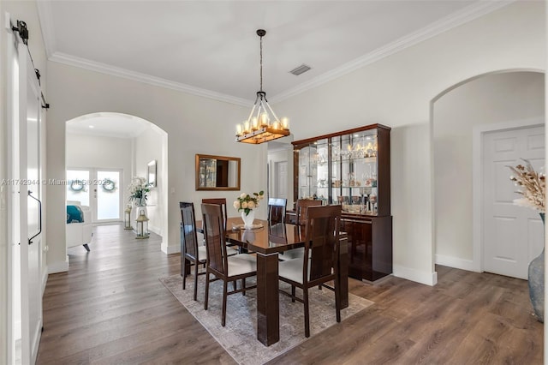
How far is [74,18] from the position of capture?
300cm

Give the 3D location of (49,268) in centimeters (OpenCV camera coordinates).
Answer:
(-313, 120, 368)

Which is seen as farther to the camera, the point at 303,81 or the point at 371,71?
the point at 303,81

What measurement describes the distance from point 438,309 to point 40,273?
375cm

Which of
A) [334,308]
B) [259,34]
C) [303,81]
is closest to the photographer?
[334,308]

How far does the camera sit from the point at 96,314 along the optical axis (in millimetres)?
2541

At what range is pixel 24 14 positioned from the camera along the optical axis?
212cm

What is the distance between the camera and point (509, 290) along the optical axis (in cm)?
309

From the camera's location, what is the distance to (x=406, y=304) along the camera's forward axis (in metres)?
2.76

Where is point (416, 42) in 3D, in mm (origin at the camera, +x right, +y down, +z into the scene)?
(1852, -1819, 3438)

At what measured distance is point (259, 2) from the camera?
2770 millimetres

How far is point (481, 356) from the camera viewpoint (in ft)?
6.32

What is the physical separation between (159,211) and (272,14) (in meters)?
5.68

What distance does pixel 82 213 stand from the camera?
4.83 metres

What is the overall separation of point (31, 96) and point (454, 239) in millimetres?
5253

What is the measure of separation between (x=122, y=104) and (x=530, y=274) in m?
5.67

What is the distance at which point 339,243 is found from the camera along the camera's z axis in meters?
2.58

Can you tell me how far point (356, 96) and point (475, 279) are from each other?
302cm

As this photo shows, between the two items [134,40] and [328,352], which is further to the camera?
[134,40]

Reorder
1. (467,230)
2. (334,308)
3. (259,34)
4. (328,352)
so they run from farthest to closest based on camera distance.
1. (467,230)
2. (259,34)
3. (334,308)
4. (328,352)

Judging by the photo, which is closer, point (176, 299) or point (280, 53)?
point (176, 299)

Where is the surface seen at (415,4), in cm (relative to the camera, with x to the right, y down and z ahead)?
(151, -190, 282)

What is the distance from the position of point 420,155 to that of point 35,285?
4.11 meters
